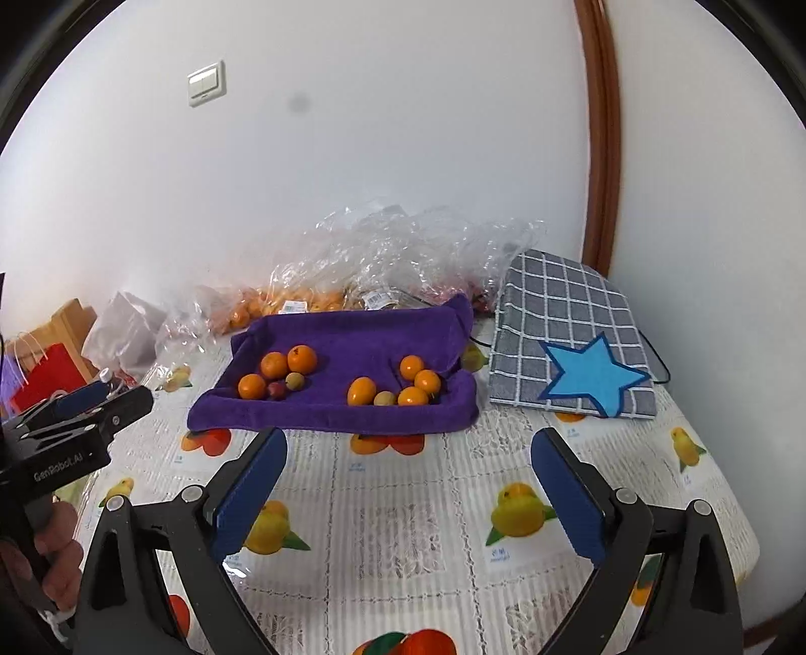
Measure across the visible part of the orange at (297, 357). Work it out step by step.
Real size ≈ 4.4 cm
Endpoints: (287, 354), (317, 363)
Size in pixels = √((317 - 287)² + (363 - 354)²) = 31 px
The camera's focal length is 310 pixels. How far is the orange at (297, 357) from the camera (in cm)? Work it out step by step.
Distance from the camera = focal length × real size / size in pixels = 310 × 4.4 / 31 = 44.0 cm
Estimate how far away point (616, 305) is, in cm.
44.1
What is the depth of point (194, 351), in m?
0.481
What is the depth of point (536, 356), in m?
0.403
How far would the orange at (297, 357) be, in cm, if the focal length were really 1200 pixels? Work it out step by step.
Distance from the camera = focal length × real size / size in pixels = 1200 × 4.4 / 31 = 170.3 cm
